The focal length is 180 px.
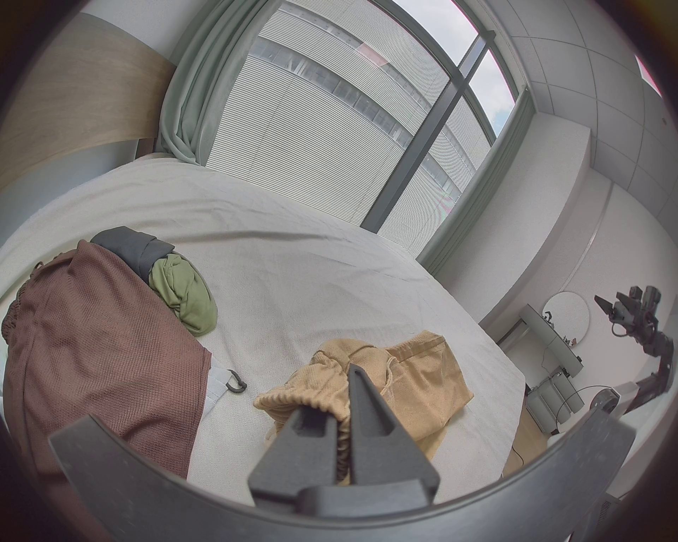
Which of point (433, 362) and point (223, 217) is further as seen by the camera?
point (223, 217)

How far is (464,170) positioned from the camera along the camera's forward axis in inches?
57.01

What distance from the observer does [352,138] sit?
42.57 inches

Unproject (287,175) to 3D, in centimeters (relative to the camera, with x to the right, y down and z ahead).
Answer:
(-32.5, -62.5, 108.5)

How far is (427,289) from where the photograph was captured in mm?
942

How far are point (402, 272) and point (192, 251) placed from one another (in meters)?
0.904

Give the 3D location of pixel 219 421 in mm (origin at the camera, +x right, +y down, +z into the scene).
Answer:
(-129, 163, 141)

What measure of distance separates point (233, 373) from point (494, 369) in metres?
0.880

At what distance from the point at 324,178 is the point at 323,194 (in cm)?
12.0

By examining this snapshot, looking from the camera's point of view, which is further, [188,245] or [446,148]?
[446,148]

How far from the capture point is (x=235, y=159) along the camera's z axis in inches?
35.24

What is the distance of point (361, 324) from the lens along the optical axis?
411 millimetres

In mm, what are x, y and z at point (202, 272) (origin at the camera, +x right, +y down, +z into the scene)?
(-249, 2, 289)

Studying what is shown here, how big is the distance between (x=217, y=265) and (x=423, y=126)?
1703mm

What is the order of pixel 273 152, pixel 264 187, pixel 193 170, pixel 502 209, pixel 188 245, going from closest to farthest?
pixel 188 245
pixel 193 170
pixel 273 152
pixel 264 187
pixel 502 209

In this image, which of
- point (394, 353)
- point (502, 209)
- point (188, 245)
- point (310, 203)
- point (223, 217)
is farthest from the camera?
point (502, 209)

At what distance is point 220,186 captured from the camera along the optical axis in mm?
662

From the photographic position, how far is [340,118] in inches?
38.14

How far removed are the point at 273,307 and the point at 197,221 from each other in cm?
31.6

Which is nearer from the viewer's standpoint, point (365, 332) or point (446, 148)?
point (365, 332)

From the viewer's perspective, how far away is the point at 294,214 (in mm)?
834

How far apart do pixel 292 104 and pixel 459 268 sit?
2168mm

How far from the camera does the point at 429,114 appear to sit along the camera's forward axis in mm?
1108
